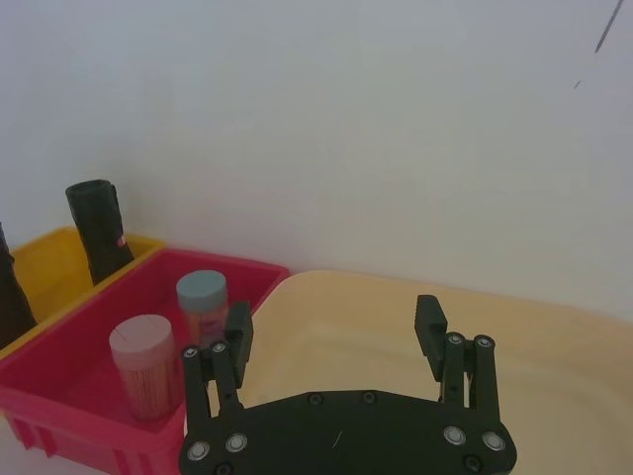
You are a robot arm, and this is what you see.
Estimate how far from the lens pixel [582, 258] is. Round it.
14 inches from the camera.

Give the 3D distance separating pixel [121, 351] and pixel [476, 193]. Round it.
My estimate is 13 inches.

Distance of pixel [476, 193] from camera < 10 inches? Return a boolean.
False

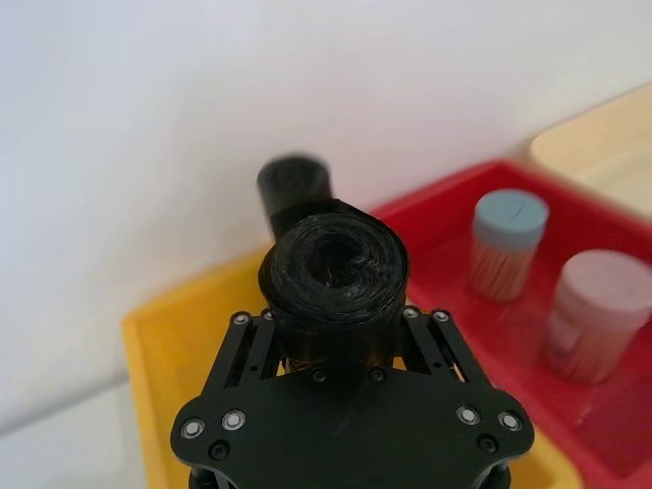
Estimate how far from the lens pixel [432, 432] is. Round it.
4 inches from the camera.

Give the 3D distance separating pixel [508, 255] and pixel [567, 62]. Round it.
My estimate is 9 inches.

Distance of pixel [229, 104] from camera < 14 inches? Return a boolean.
True

